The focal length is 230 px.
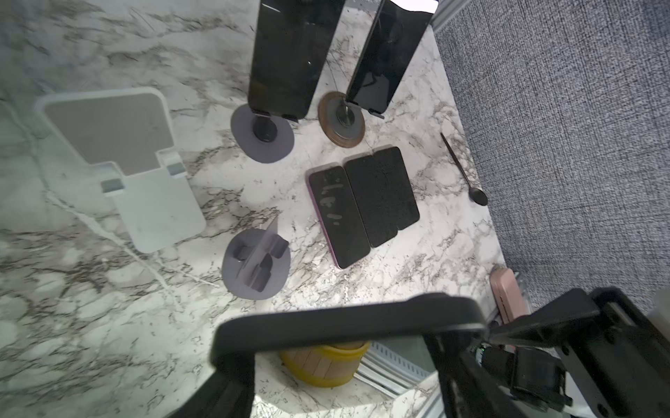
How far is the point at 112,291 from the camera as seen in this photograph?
0.23 m

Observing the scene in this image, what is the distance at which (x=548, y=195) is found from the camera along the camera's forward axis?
59.5 cm

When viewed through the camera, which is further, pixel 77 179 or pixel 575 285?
pixel 575 285

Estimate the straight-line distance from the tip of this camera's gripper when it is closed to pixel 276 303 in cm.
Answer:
23.8

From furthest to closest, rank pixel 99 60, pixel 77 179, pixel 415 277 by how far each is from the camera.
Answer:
pixel 415 277 > pixel 99 60 > pixel 77 179

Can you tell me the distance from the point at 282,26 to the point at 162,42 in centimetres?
17.7

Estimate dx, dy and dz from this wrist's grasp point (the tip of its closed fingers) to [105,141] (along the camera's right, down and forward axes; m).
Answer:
(-0.175, -0.101, 0.078)

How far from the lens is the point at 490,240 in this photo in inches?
24.56

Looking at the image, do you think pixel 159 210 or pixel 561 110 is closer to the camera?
pixel 159 210

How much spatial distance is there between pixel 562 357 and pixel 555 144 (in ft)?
1.77

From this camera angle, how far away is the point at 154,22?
278mm

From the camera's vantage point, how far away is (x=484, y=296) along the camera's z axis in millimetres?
569

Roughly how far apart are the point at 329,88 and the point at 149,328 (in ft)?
1.30

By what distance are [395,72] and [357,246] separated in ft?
0.81

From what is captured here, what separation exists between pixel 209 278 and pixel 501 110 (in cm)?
74.4

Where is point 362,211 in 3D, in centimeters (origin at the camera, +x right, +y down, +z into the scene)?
(2.9, -0.4, 39.8)

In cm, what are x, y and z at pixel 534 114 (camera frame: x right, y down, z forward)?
(46.1, -22.9, 57.0)

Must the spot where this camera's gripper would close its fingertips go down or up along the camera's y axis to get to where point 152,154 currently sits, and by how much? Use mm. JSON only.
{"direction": "up", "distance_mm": 102}

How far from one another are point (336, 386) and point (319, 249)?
11.36 inches

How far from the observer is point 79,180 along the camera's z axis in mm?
225

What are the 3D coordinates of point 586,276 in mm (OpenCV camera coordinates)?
(601, 144, 583)

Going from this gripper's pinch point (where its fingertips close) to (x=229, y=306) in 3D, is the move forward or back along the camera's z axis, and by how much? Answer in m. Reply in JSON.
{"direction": "forward", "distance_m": 0.183}

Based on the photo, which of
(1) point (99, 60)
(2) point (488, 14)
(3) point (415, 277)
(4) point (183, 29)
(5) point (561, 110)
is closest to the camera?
(1) point (99, 60)

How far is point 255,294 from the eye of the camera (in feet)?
0.96

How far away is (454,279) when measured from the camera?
1.693 feet

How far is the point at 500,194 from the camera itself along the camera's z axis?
67.9 cm

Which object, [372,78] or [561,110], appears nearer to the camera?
[372,78]
